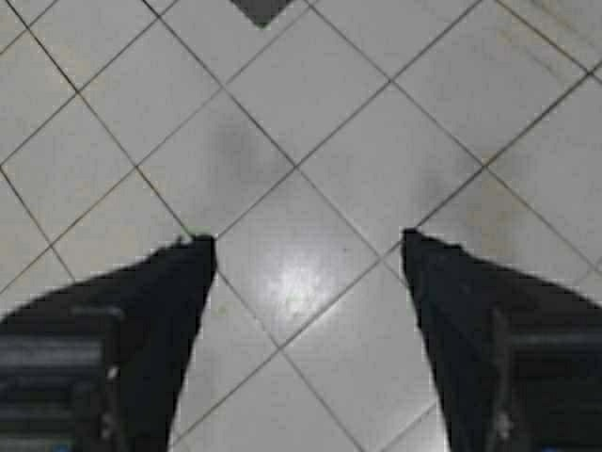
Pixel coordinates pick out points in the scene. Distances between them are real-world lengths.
the spot at pixel x=279, y=345 / the spot at pixel x=348, y=292 distance ... 0.2 m
camera depth of the spot at pixel x=225, y=114 ... 1.4 m
distance from camera to the spot at pixel x=478, y=48 ... 1.3 m
the spot at pixel x=279, y=345 z-depth ... 1.2 m
the spot at pixel x=348, y=292 depth value ... 1.2 m
the spot at pixel x=565, y=40 / the spot at pixel x=225, y=114 distance ... 0.7 m
the spot at pixel x=243, y=153 depth value ... 1.4 m
